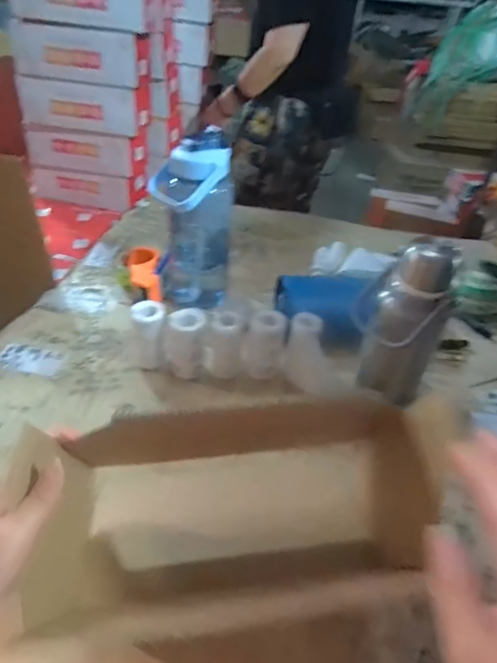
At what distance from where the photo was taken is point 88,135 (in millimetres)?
1173

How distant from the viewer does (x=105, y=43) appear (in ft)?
3.405

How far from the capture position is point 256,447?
54.6 centimetres

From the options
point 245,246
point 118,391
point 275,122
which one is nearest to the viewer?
point 118,391

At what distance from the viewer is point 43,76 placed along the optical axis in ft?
3.603

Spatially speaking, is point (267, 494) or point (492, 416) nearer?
point (267, 494)

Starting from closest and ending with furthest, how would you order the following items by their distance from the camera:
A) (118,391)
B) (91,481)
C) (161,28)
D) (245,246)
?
(91,481) < (118,391) < (245,246) < (161,28)

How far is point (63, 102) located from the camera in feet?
3.737

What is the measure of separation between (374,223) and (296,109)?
0.766 metres

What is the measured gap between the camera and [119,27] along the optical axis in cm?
102.2

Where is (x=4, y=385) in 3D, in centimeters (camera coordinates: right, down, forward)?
(-36.0, 8.0, 63.1)

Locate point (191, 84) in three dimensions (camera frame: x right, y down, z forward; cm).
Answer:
(-19.9, -86.4, 149.5)

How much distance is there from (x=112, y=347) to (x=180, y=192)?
27.4 cm

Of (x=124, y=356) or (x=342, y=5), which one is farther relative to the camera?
(x=342, y=5)

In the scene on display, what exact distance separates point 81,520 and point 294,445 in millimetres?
263

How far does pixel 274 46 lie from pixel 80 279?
37.57 inches

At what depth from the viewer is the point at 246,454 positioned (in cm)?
54.1

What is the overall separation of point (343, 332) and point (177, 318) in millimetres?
286

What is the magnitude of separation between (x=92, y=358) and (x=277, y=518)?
1.218ft

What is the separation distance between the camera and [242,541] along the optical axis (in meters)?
0.517

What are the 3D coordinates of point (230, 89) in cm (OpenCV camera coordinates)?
(-5.7, -76.2, 134.9)

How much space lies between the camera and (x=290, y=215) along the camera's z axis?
3.958 feet

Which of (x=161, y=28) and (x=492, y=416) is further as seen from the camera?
(x=161, y=28)
